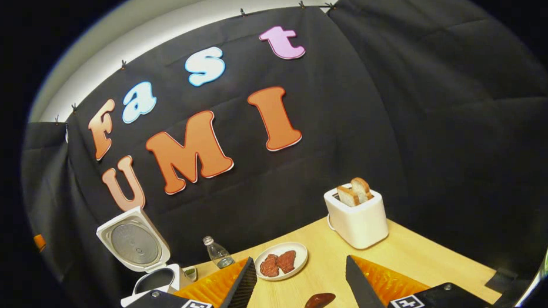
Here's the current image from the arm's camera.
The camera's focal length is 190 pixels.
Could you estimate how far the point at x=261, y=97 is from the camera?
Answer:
Around 30.6 inches.
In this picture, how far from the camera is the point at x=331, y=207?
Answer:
Around 20.5 inches.
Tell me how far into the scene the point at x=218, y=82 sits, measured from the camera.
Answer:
Around 29.8 inches.
